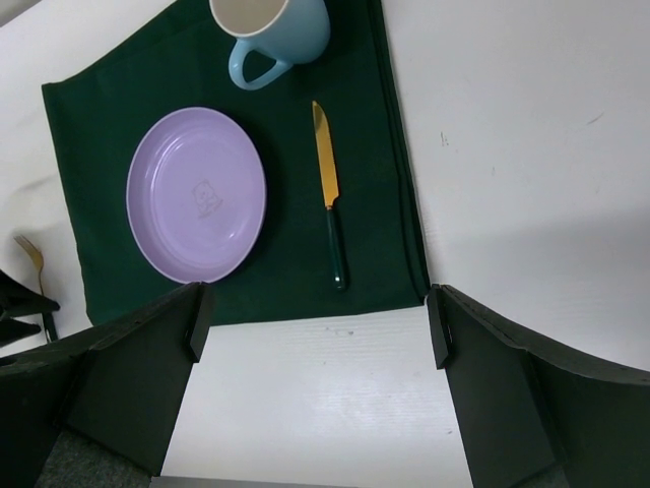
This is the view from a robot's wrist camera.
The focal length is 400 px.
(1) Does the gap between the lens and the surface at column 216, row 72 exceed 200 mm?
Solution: yes
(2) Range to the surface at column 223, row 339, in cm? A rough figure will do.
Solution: Depth: 48 cm.
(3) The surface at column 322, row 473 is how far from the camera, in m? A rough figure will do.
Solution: 0.44 m.
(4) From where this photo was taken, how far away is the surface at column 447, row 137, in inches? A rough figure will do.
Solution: About 15 in.
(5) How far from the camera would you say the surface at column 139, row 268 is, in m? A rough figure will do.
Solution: 0.51 m from the camera.
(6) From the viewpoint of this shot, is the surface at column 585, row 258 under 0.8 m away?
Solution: yes
